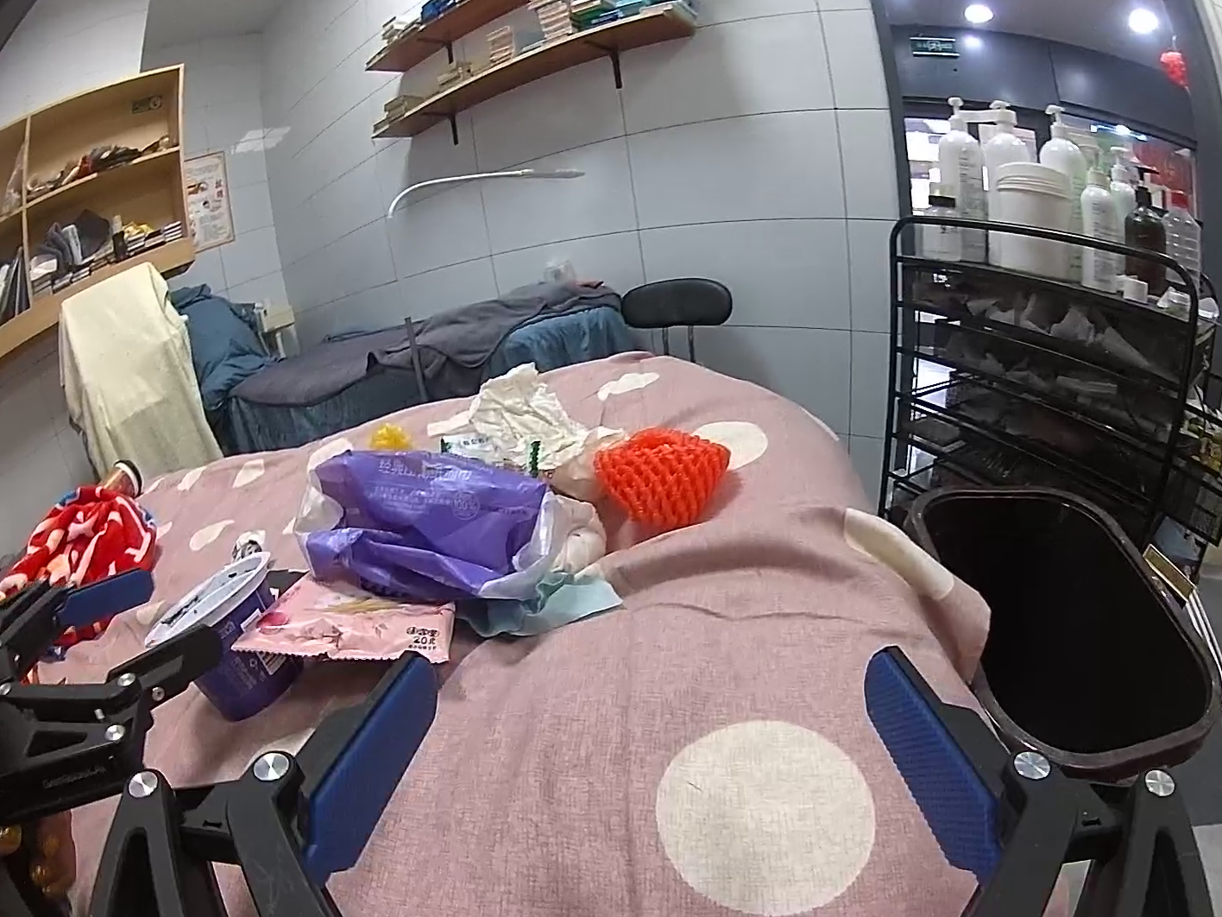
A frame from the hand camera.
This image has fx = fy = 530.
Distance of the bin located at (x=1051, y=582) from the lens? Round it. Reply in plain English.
I'd say 0.40 m.
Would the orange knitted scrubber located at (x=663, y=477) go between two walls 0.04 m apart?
Nope
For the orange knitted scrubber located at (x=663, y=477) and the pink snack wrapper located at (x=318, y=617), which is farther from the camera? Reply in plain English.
The orange knitted scrubber.
